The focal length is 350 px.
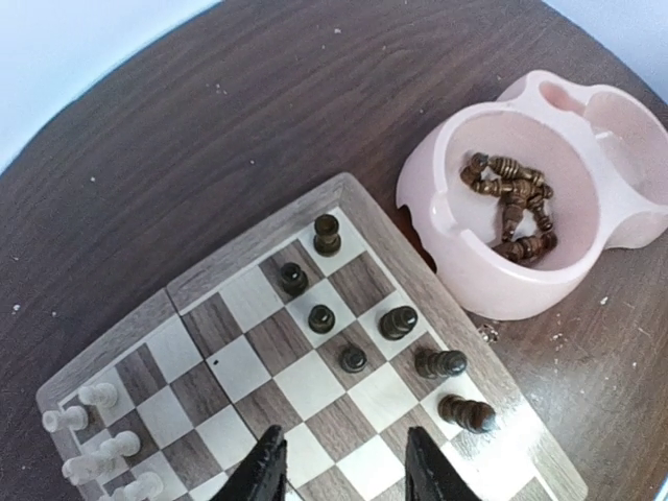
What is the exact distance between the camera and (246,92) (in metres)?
0.284

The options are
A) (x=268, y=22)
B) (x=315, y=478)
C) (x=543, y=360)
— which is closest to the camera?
(x=315, y=478)

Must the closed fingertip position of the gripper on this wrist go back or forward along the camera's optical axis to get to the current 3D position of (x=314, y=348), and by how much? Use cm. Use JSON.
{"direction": "forward", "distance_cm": 10.3}

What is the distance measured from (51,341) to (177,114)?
227 millimetres

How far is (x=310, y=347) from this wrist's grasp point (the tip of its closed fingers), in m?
0.105

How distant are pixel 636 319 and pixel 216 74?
44.6 centimetres

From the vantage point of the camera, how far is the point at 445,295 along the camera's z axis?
0.681 feet

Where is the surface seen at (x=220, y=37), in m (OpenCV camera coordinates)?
(-0.133, -0.243, 0.312)

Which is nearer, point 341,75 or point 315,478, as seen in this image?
point 315,478

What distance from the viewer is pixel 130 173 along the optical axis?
0.847ft

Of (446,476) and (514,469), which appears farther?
(514,469)

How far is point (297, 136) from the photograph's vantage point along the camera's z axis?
0.269m

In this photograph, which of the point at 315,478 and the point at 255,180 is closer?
the point at 315,478

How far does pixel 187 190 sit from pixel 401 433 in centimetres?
23.0

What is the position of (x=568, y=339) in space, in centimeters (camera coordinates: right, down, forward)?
(16.9, 5.9, 22.4)

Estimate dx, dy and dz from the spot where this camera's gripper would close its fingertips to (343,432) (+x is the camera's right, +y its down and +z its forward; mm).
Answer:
(-1, 44, 89)

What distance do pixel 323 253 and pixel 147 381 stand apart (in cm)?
13.6

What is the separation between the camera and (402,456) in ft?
0.584

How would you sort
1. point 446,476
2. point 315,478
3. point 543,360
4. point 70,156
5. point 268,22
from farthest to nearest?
1. point 268,22
2. point 70,156
3. point 543,360
4. point 315,478
5. point 446,476

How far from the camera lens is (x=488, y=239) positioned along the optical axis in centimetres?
24.3

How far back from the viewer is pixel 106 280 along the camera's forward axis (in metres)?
0.230

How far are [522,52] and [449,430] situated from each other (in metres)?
0.390

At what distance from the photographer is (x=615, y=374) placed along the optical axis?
21.5 centimetres

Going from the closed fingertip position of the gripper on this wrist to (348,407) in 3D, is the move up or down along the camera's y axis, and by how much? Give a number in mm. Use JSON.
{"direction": "down", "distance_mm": 30}

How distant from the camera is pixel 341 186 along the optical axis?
22.8 centimetres

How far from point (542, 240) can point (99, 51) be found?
1.618ft

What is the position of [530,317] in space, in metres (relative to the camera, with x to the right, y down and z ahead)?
(0.136, 0.041, 0.229)
